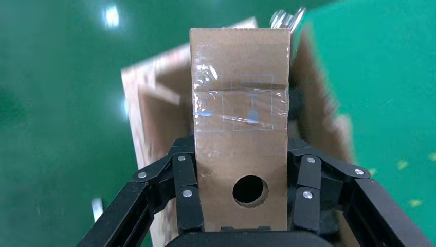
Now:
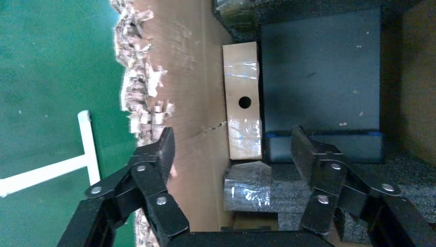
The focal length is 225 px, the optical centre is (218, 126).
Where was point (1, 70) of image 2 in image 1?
[57, 180]
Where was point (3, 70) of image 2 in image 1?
[58, 180]
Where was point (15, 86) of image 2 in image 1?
[65, 189]
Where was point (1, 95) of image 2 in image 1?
[55, 197]
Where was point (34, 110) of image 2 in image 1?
[77, 205]
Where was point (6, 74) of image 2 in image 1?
[60, 182]
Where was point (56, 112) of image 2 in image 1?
[93, 204]
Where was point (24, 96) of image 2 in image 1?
[71, 196]
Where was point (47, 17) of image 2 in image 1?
[90, 144]
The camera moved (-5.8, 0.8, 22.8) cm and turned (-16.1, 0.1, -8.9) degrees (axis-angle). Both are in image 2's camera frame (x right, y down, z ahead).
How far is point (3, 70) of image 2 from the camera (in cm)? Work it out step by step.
In image 1: (58, 180)
Lens distortion: small
With the camera's turn undone = (58, 180) rotated by (16.1, -0.1, 8.9) degrees = (58, 91)
Parallax in x = 58 − 3 = 55 px
Pixels from centre = 58 − 218 = -160 px
Depth = (focal length × move right − pixels from centre × move ahead) ÷ parallax = (225 × (-5.8) − (-160) × 22.8) ÷ 55 = (-1305 − (-3648)) ÷ 55 = 2343 ÷ 55 = 42.6 cm
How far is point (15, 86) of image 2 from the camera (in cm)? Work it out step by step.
In image 1: (65, 189)
Lens distortion: small
With the camera's turn undone = (65, 189) rotated by (16.1, -0.1, 8.9) degrees = (65, 101)
Parallax in x = 65 − 15 = 50 px
Pixels from centre = 65 − 218 = -153 px
Depth = (focal length × move right − pixels from centre × move ahead) ÷ parallax = (225 × (-5.8) − (-153) × 22.8) ÷ 50 = (-1305 − (-3488.4)) ÷ 50 = 2183.4 ÷ 50 = 43.7 cm
